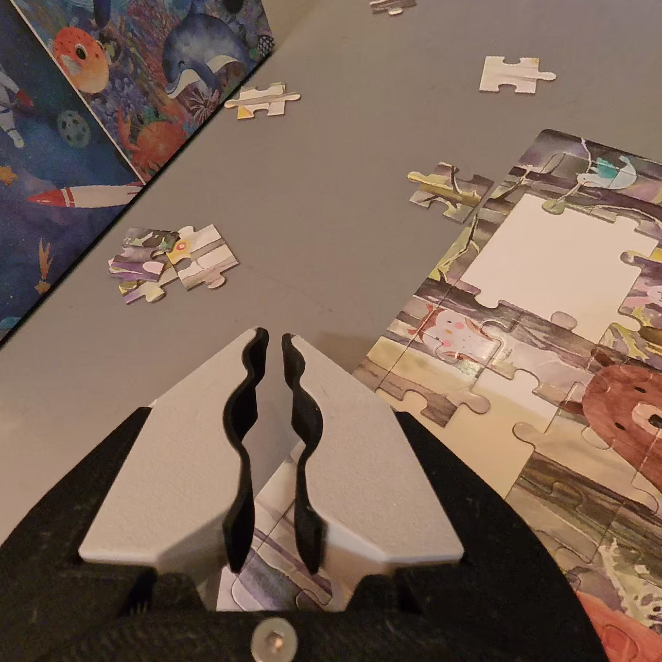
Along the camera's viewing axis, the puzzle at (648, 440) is 16.3 centimeters out.
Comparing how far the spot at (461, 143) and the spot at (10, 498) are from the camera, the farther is the spot at (461, 143).
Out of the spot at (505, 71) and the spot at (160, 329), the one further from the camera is the spot at (505, 71).
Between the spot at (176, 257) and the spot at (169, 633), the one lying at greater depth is the spot at (176, 257).
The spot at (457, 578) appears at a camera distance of 6.1 centimeters.
